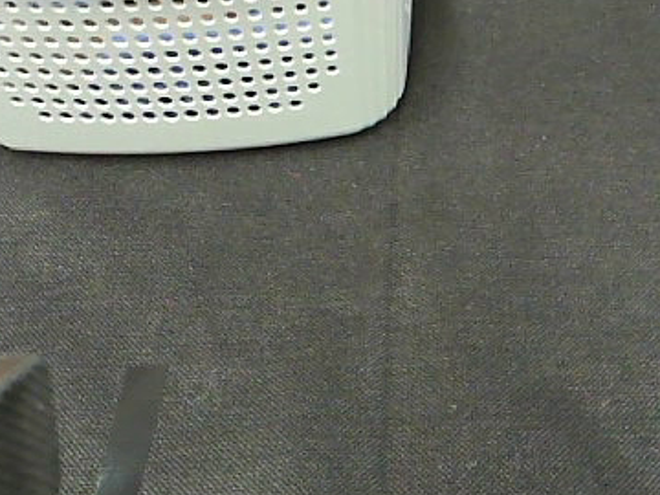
Input: Which would the camera see as farther away: point <554, 488> or point <180, 88>?
(A) point <180, 88> (B) point <554, 488>
Output: (A) point <180, 88>
Input: I want to know how far point <197, 356> is from the camera.
(A) 76.4 centimeters (B) 40.8 centimeters (C) 11.6 centimeters (D) 21.7 centimeters
Output: (B) 40.8 centimeters
Input: Could you estimate how far point <96, 409> is from the camera?
(A) 20.4 centimeters (B) 5.3 centimeters (C) 10.4 centimeters (D) 40.1 centimeters
Output: (D) 40.1 centimeters
Input: Distance of point <583, 125> from the lens?
(A) 45.3 centimeters (B) 109.1 centimeters (C) 70.3 centimeters (D) 29.2 centimeters
Output: (A) 45.3 centimeters
Input: How far back from the lens is point <11, 21>?
(A) 40.4 centimeters (B) 63.2 centimeters
Output: (A) 40.4 centimeters
